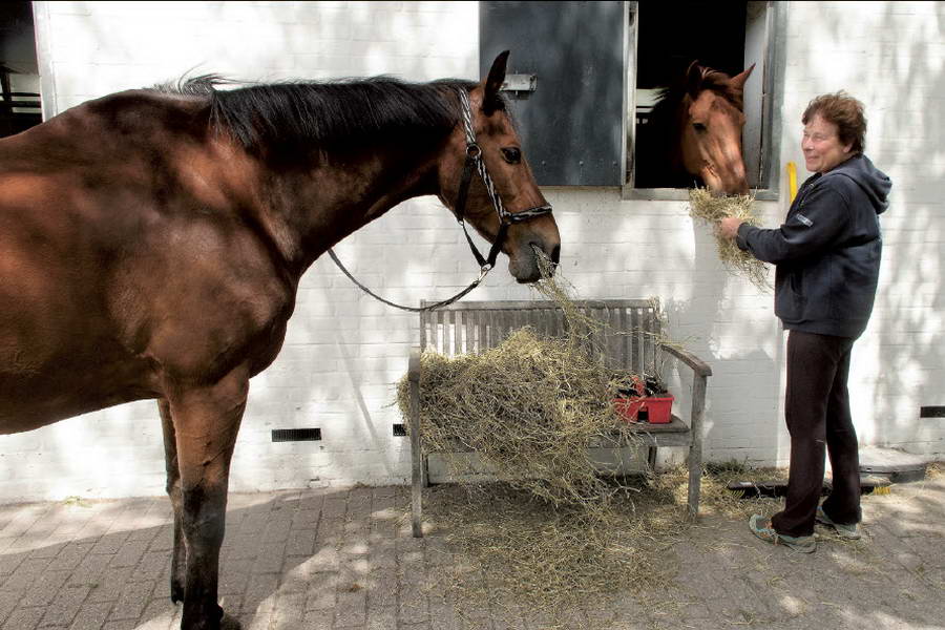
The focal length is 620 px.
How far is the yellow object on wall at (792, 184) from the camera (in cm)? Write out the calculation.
Edges: (789, 161), (792, 201)
True size: about 25.4 cm
Size in the image = sqrt((792 - 789)^2 + (201 - 161)^2) = 40 px
Depth = focal length * true size / size in the image = 620 * 25.4 / 40 = 393.7 cm
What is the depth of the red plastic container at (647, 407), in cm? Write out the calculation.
Edges: (614, 407), (672, 404)
True size: about 32.0 cm
Size in the image = sqrt((672 - 614)^2 + (407 - 404)^2) = 58 px
Depth = focal length * true size / size in the image = 620 * 32.0 / 58 = 342.1 cm
